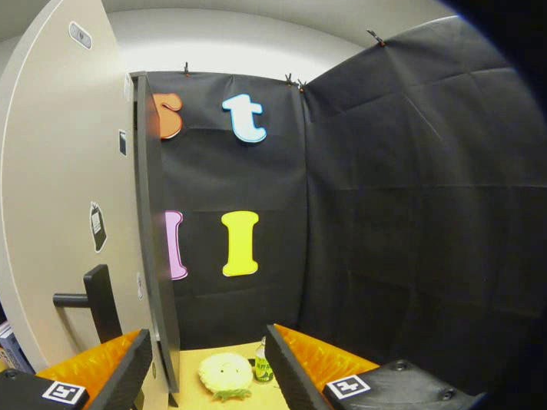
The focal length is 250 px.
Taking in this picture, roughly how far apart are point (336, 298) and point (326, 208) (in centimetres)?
44.7

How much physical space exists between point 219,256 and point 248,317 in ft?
1.231

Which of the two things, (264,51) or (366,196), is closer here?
(366,196)

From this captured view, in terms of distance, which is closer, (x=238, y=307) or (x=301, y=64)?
(x=238, y=307)

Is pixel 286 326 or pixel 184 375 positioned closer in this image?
pixel 184 375

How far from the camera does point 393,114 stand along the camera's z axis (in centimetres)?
77.9

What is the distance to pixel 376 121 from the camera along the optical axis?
850 mm

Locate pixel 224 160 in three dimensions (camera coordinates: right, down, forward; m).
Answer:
(-0.196, -0.213, 1.022)

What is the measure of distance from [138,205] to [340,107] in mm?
950

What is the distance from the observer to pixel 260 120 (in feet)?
3.670

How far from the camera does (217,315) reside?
0.982m

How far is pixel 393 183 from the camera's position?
0.817 metres

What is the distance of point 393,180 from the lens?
2.683ft

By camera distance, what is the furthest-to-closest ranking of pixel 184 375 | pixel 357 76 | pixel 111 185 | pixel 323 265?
pixel 323 265, pixel 357 76, pixel 184 375, pixel 111 185

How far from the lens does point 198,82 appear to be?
38.63 inches

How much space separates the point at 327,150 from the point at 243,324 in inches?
38.57

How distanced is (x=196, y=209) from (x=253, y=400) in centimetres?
80.8

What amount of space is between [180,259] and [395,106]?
3.476 feet

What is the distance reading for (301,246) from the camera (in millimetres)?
1174

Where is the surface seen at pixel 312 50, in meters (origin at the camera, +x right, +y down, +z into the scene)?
(0.342, -1.148, 1.345)

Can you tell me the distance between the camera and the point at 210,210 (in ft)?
3.223

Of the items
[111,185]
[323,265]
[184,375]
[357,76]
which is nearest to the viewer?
[111,185]

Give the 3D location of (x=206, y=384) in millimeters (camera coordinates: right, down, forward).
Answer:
(-150, 590, 530)
